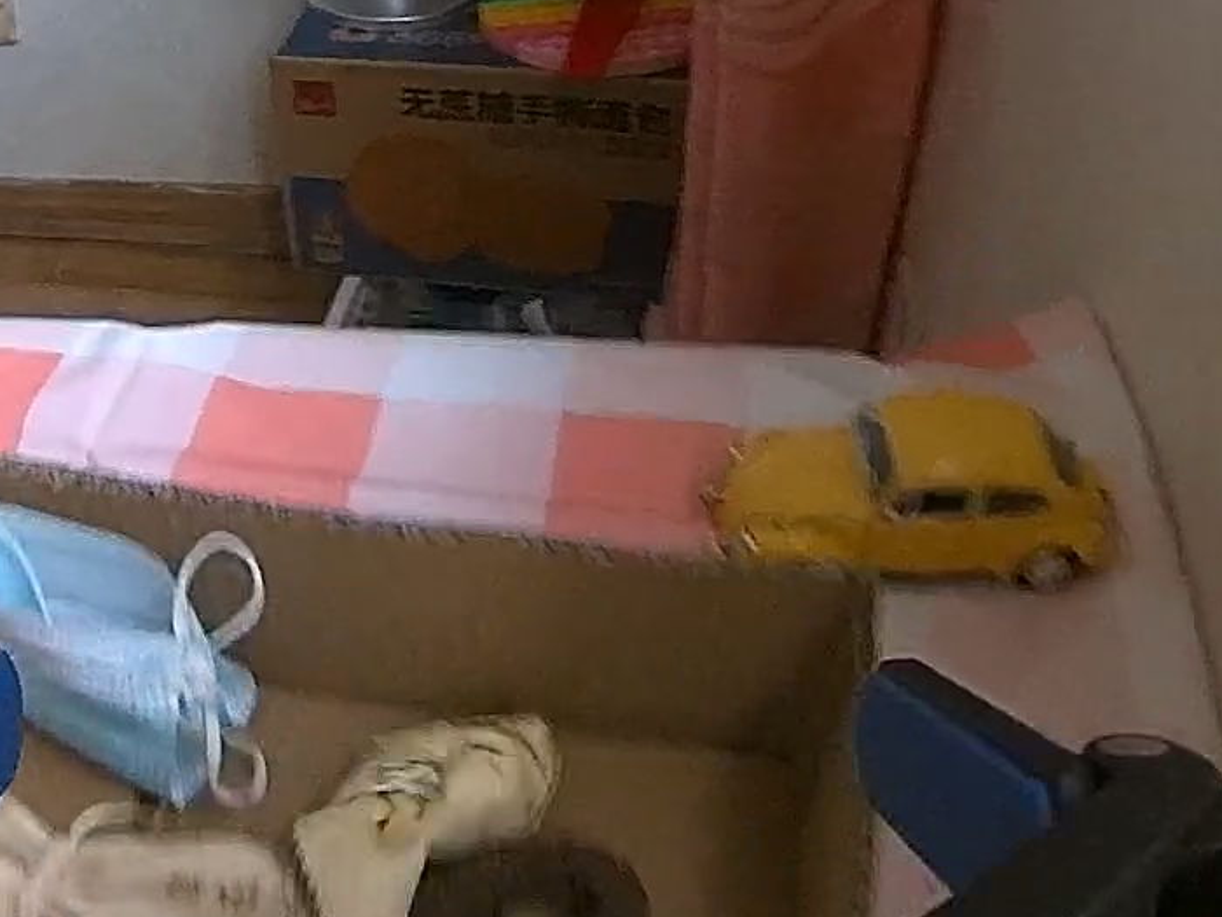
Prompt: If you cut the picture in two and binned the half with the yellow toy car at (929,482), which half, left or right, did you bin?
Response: right

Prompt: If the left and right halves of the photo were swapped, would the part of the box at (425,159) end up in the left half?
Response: no

